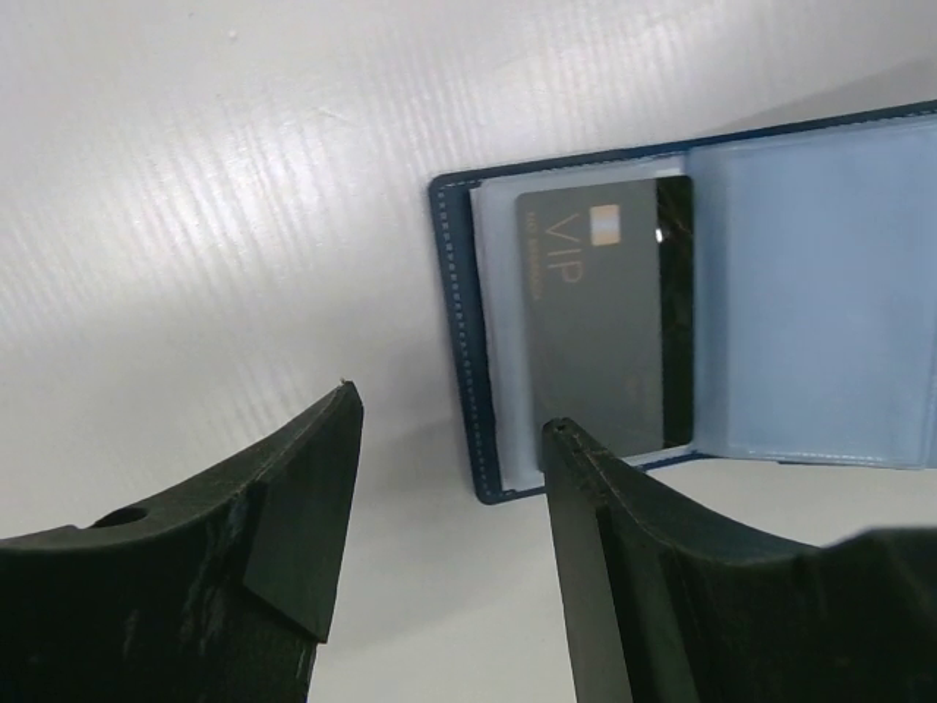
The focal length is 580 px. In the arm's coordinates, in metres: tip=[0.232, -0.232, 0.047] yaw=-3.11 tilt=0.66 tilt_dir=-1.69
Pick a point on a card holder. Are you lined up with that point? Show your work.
Card holder: pixel (814, 249)
Where the gripper would land if it went straight down: (440, 396)
Error right in the picture ≈ 0.111 m
Error up in the picture ≈ 0.046 m
Picture right, in the arm's axes = (cos(yaw), sin(yaw)) = (cos(-3.11), sin(-3.11)) = (-1.000, -0.032)
Picture up, in the arm's axes = (-sin(yaw), cos(yaw)) = (0.032, -1.000)
Move = error right × picture right + error up × picture up = 0.111 × (-1.000, -0.032) + 0.046 × (0.032, -1.000) = (-0.110, -0.050) m
Target = tip + move = (0.232, -0.232) + (-0.110, -0.050) = (0.122, -0.282) m
Length of the move = √((-0.110)² + (-0.050)²) = 0.121 m
Lined up (within 0.02 m)? 0.121 ≥ 0.02, so no
